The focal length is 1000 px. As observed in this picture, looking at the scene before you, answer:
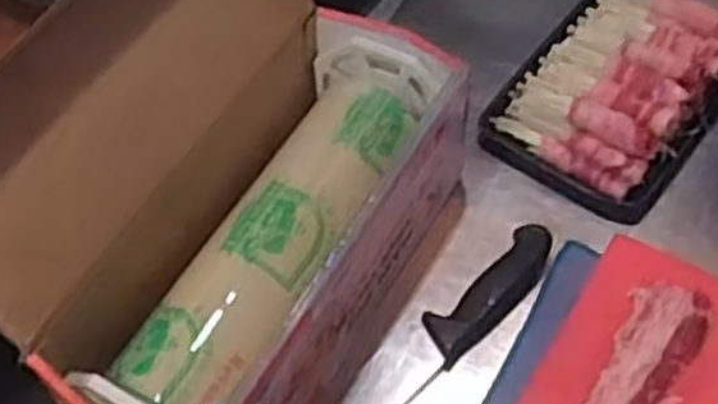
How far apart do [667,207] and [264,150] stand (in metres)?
0.349

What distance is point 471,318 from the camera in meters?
0.805

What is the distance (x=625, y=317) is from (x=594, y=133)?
16.2cm

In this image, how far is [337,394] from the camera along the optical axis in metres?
0.774

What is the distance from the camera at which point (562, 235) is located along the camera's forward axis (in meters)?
0.861

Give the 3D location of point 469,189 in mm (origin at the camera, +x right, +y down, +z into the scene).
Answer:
(96, -11, 883)

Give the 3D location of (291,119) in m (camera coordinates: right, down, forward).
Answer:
(-0.060, -0.072, 0.874)

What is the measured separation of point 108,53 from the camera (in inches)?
29.59

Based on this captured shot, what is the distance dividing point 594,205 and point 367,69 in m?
0.227

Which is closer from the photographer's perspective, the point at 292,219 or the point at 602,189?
the point at 292,219

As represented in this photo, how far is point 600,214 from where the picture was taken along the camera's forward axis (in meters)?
0.859

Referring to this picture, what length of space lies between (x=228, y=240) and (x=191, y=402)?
120 millimetres

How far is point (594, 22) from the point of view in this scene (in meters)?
0.912

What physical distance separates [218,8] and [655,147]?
1.231 feet

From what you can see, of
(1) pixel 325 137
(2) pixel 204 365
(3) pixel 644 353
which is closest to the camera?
(2) pixel 204 365

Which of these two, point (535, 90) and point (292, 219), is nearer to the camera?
point (292, 219)

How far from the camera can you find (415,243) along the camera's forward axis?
2.809 ft

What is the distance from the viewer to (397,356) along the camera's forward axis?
789 millimetres

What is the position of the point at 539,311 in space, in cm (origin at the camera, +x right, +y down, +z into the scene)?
(14.5, 8.7, 81.5)

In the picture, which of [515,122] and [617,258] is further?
[515,122]

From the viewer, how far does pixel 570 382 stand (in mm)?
750

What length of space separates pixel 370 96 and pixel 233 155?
0.451 ft

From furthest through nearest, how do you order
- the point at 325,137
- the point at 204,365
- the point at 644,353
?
the point at 325,137, the point at 644,353, the point at 204,365
